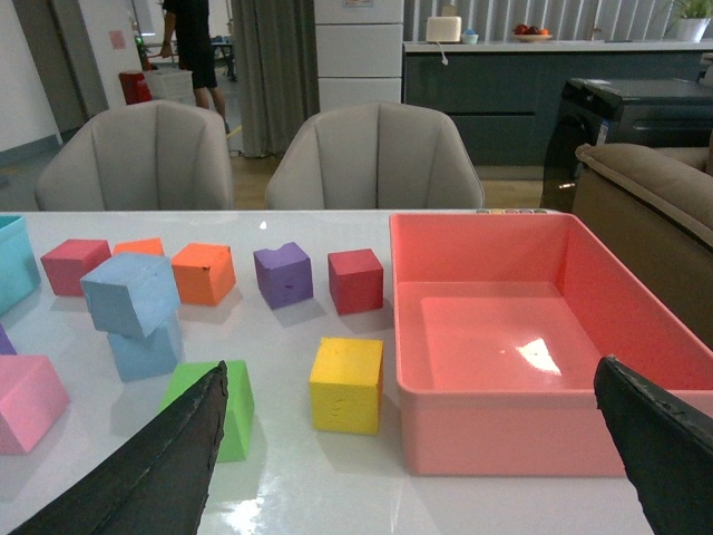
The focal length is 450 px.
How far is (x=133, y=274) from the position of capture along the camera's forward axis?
413mm

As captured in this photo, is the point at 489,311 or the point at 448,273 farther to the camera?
the point at 448,273

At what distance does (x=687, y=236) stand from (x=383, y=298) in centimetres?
93.0

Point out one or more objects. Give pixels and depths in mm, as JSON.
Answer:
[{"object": "pink bin", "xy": [491, 408], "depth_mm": 312}, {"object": "yellow cube", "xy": [347, 385], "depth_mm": 375}]

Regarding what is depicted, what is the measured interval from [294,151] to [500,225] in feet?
1.894

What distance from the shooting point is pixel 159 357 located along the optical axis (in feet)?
1.531

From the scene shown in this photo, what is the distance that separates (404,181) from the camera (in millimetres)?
1043

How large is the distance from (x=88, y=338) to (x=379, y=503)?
0.407 metres

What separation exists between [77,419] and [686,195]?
1352 millimetres

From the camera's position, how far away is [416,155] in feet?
3.373

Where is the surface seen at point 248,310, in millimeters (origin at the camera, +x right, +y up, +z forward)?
(-142, -49, 585)

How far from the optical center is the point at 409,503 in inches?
13.66

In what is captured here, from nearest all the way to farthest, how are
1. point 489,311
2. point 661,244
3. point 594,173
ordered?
point 489,311, point 661,244, point 594,173

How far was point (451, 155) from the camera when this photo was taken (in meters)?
0.991

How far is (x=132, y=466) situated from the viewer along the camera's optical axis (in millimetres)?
69

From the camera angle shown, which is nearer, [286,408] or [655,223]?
[286,408]

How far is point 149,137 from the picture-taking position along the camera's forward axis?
1090 millimetres

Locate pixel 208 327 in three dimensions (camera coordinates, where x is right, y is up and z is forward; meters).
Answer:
(-0.186, -0.068, 0.554)
